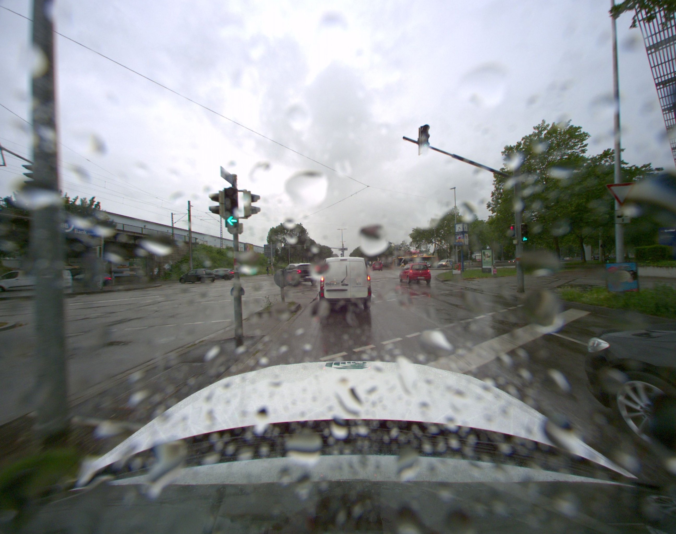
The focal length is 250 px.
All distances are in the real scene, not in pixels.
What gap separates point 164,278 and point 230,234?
40.2 m

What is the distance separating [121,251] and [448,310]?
4271cm

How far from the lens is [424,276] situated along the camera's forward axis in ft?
57.4

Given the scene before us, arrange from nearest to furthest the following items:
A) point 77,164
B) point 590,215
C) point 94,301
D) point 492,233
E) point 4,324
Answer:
point 77,164, point 4,324, point 94,301, point 590,215, point 492,233

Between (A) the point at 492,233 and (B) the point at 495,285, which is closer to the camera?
(B) the point at 495,285

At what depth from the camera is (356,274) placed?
26.1 feet

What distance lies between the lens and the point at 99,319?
8.33 meters

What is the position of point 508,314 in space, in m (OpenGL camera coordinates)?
(4.66, -1.36, -7.11)

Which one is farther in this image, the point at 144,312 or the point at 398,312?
the point at 144,312

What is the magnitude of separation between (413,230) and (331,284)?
7475 cm

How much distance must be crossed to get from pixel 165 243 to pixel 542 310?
45.4 m

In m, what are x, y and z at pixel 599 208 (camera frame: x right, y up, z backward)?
(25.98, 5.65, -25.57)

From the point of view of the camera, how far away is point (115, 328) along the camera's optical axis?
270 inches

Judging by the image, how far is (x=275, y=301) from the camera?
8626 mm

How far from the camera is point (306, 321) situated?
7607mm

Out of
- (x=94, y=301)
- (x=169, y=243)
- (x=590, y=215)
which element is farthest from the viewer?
(x=169, y=243)

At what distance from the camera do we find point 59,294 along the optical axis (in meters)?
2.11

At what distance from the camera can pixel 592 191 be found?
26.8 m

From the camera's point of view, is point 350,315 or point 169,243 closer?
point 350,315

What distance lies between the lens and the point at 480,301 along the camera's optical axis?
31.4ft

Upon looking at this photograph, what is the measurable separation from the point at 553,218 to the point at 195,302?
111ft

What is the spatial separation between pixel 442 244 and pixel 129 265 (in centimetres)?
7211

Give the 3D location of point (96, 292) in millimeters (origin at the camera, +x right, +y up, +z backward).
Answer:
(-17500, -1934, -17995)
